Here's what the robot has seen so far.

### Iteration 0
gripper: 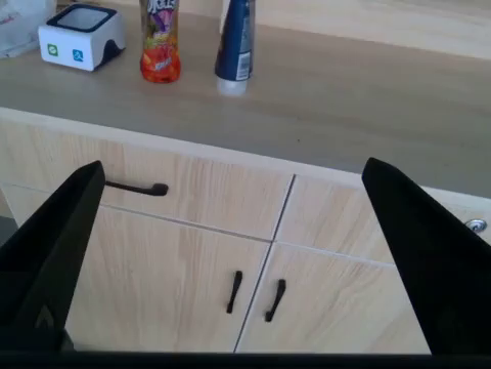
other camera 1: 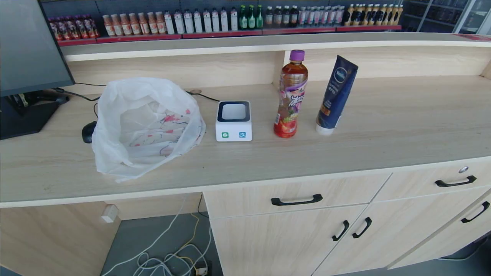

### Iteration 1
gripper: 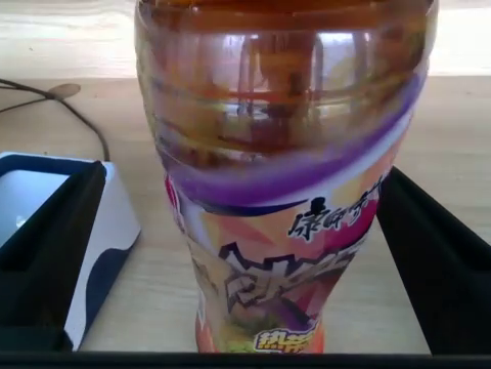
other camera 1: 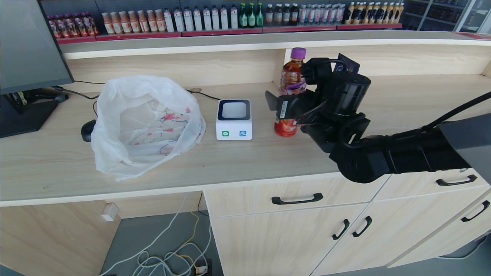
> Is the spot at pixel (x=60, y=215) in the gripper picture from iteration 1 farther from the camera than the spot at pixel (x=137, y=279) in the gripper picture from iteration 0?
Nope.
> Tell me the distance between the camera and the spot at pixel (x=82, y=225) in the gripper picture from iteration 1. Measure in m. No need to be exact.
Approximately 0.09 metres.
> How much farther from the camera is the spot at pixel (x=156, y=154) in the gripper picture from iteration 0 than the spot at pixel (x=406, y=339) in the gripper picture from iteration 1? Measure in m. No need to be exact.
0.23 metres.
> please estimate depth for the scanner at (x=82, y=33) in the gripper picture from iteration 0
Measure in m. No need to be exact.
Approximately 0.48 metres.
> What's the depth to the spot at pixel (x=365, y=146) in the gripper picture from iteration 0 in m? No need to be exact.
Approximately 0.47 metres.
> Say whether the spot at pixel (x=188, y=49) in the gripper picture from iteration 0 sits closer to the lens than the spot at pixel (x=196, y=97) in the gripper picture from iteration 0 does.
Nope.
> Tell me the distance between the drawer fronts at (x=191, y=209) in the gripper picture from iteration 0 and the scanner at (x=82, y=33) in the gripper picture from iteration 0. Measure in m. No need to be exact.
Approximately 0.31 metres.
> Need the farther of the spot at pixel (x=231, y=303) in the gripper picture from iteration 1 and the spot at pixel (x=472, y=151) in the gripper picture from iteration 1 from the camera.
The spot at pixel (x=472, y=151) in the gripper picture from iteration 1.
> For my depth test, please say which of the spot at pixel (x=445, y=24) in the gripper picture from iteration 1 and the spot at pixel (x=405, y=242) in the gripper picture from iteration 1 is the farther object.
The spot at pixel (x=445, y=24) in the gripper picture from iteration 1.
